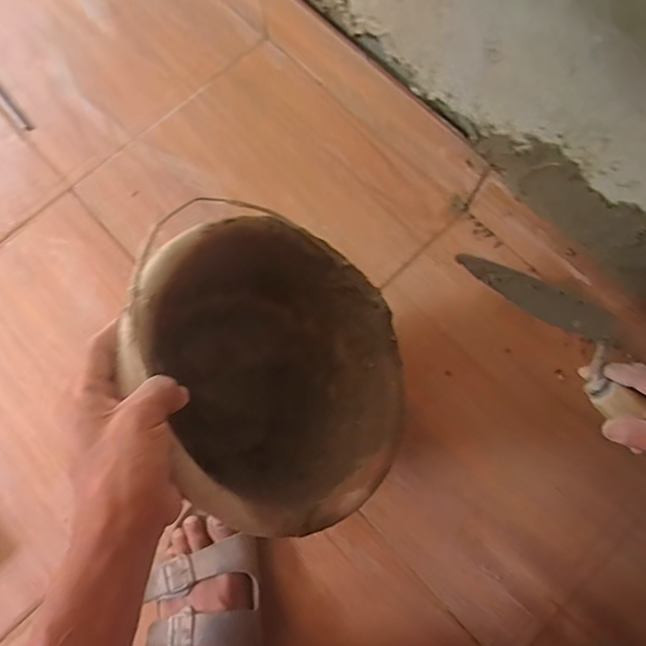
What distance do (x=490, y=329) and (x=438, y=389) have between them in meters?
0.10

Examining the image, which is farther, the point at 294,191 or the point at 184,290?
the point at 294,191

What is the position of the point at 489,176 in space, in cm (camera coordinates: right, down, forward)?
(19.3, -17.0, 54.5)

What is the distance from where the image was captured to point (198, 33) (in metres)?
0.69

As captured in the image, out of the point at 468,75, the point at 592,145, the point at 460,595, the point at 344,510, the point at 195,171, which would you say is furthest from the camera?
the point at 195,171

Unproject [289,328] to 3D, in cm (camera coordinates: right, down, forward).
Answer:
(-3.5, 0.5, 49.0)

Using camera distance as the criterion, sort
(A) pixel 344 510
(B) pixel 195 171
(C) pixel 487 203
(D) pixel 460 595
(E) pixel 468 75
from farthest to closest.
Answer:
(B) pixel 195 171 → (C) pixel 487 203 → (D) pixel 460 595 → (E) pixel 468 75 → (A) pixel 344 510

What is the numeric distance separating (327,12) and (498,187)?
1.010 ft

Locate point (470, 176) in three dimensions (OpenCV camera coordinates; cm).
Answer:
(17.9, -17.8, 56.8)

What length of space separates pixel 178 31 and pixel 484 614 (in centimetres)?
86.5

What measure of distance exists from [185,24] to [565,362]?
71.3cm

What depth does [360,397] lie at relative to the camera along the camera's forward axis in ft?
1.48

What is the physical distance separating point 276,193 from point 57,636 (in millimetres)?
525

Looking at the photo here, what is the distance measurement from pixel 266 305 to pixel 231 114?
0.34m

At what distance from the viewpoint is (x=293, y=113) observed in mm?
661

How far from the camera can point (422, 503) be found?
1.755 feet

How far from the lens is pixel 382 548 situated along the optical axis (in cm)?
52.7

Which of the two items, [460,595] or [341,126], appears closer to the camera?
[460,595]

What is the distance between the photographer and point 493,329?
0.59 metres

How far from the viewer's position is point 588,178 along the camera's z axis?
1.439 feet

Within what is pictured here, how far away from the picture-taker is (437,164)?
59.5cm

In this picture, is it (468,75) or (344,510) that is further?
(468,75)

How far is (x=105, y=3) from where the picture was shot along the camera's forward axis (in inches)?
27.68
